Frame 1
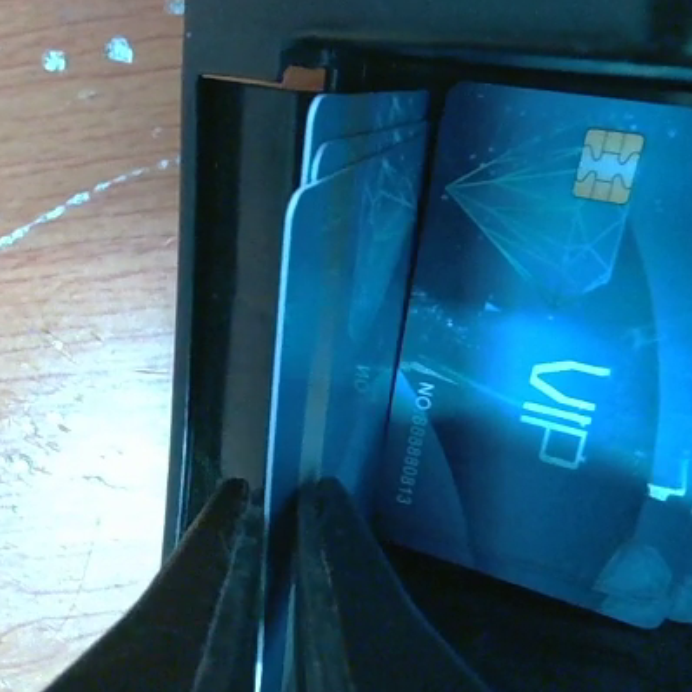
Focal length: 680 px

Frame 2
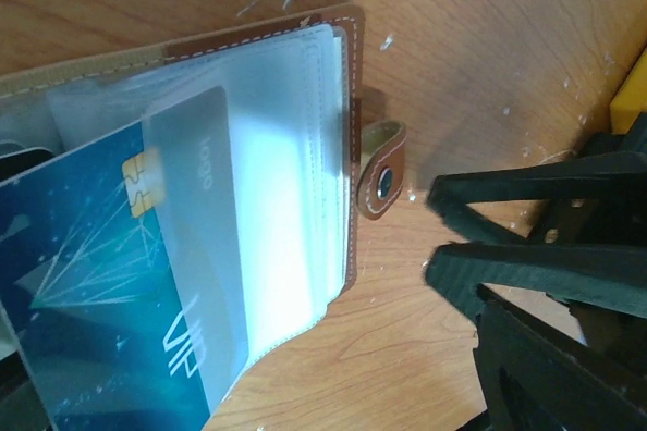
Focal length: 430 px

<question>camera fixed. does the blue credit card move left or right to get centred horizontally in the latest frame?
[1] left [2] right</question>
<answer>2</answer>
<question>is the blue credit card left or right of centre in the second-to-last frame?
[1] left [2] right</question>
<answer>2</answer>
